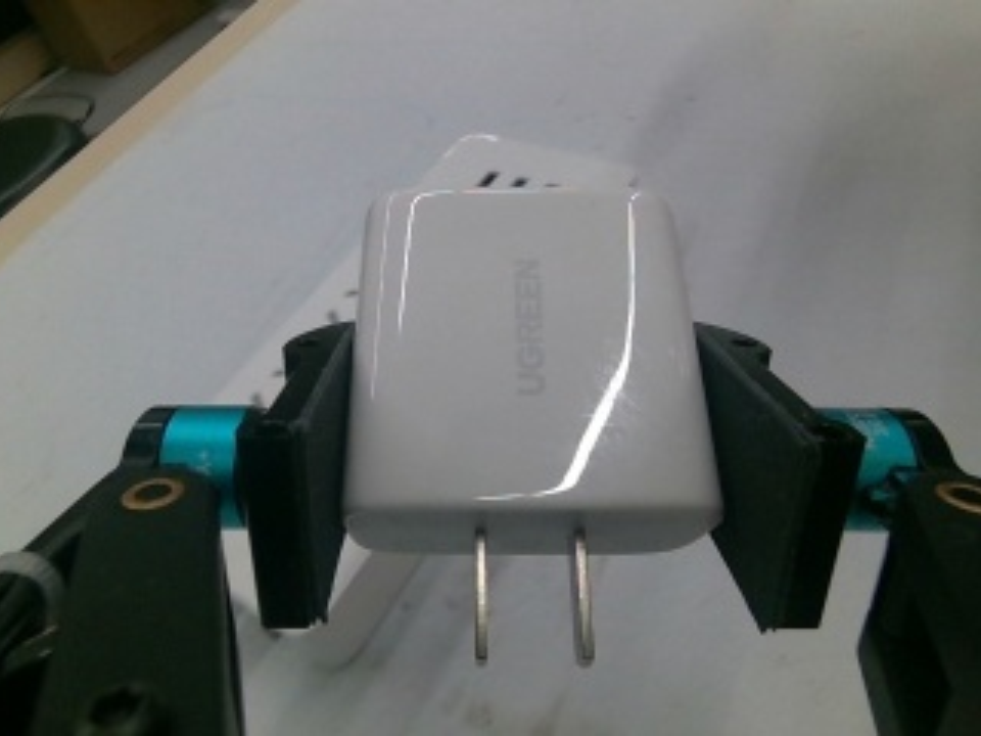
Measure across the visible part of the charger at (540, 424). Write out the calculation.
Real size ~ 4.8 cm
Opposite edges: (351, 424), (706, 424)
Size in the image = 706 - 351 = 355 px
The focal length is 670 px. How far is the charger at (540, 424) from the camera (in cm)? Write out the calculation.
Distance from the camera = focal length * real size / size in the image = 670 * 4.8 / 355 = 9.1 cm
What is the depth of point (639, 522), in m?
0.086
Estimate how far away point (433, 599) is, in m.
0.203
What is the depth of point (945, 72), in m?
0.315
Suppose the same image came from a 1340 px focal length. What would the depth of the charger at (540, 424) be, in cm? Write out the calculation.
Distance from the camera = focal length * real size / size in the image = 1340 * 4.8 / 355 = 18.1 cm
